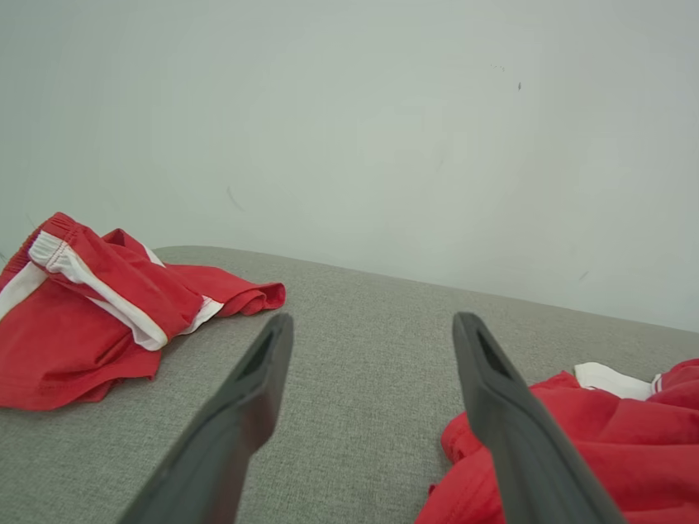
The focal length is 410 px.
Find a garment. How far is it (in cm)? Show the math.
Location: (79, 312)
Edges: (46, 221), (132, 377)
Span in pixels = sqrt((132 - 46)^2 + (377 - 221)^2) = 178 px
Real span: about 10.6 cm
Distance from the camera = focal length * real span / span in pixels = 410 * 10.6 / 178 = 24.4 cm
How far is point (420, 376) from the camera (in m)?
0.290
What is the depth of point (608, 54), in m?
0.492
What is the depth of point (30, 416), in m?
0.225
